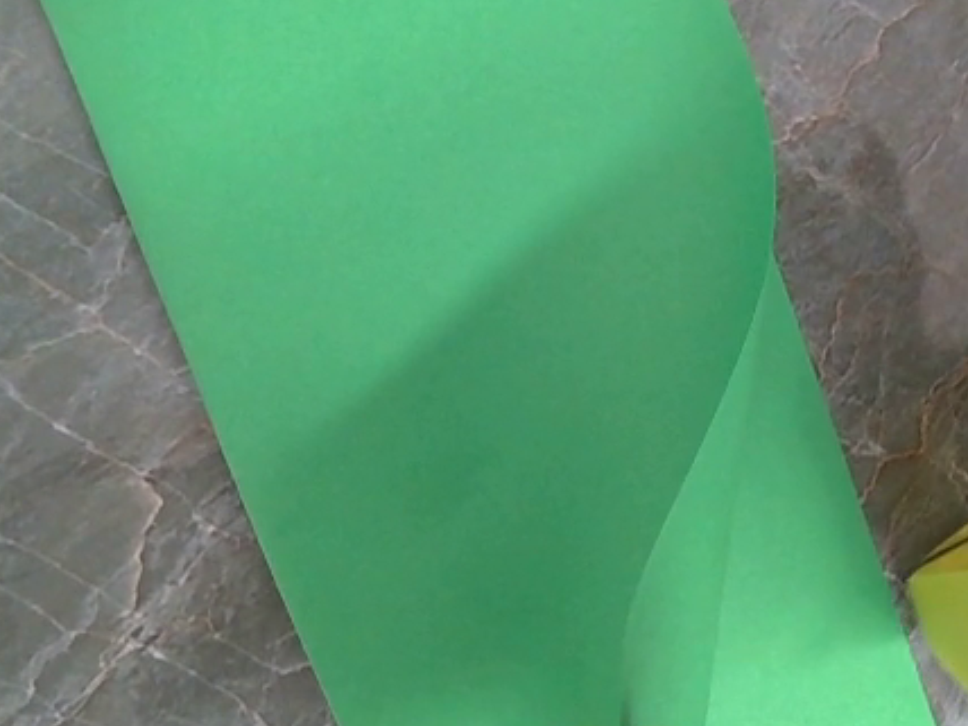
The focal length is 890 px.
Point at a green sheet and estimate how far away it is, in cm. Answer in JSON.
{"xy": [435, 150], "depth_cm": 13.8}
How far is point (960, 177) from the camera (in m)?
0.166
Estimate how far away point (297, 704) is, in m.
0.130
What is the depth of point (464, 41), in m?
0.139
